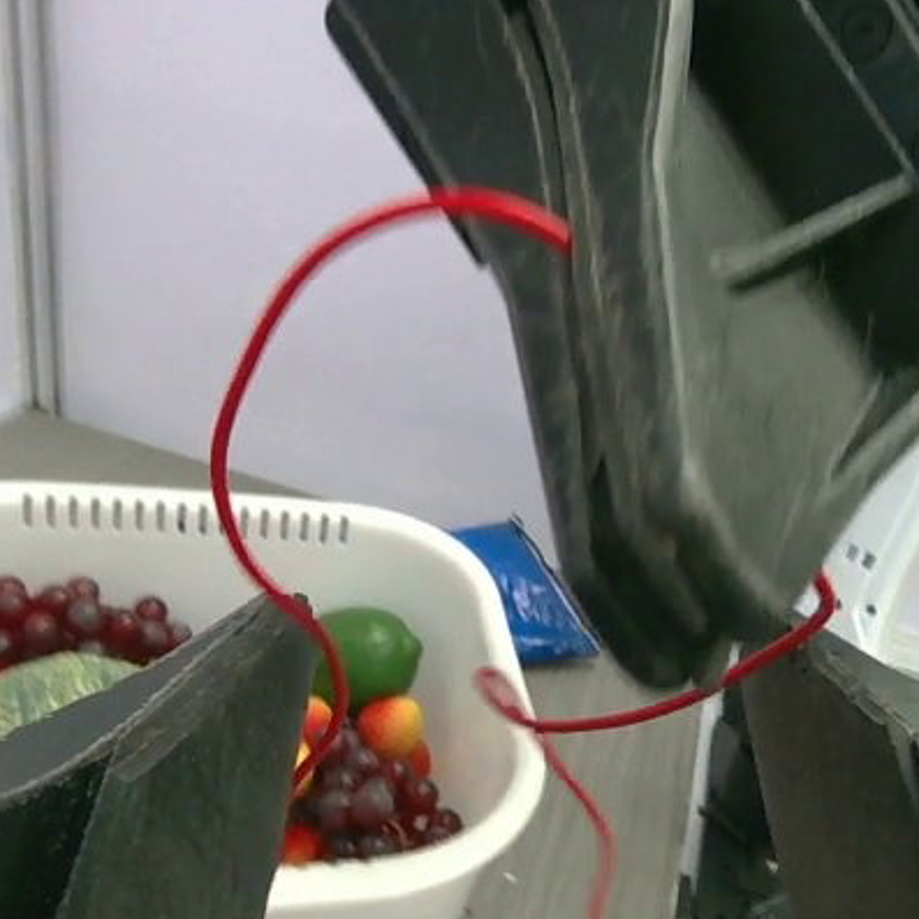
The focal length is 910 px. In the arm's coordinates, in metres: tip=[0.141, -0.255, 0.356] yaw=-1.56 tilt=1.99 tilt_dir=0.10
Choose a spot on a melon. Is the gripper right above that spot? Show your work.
Melon: pixel (26, 693)
Where the gripper would land: below the image
Offset right in the image ≈ -0.191 m
Offset up in the image ≈ 0.203 m
Image right, in the arm's axes = (cos(yaw), sin(yaw)) = (cos(-1.56), sin(-1.56)) = (0.011, -1.000)
Image up, in the arm's axes = (-sin(yaw), cos(yaw)) = (1.000, 0.011)
Move = offset right × image right + offset up × image up = -0.191 × (0.011, -1.000) + 0.203 × (1.000, 0.011) = (0.201, 0.193) m
Goal = tip + move = (0.141, -0.255) + (0.201, 0.193) = (0.342, -0.062) m
Length of the move = √(0.201² + 0.193²) = 0.279 m
Lined up (within 0.02 m)? 0.279 ≥ 0.02, so no
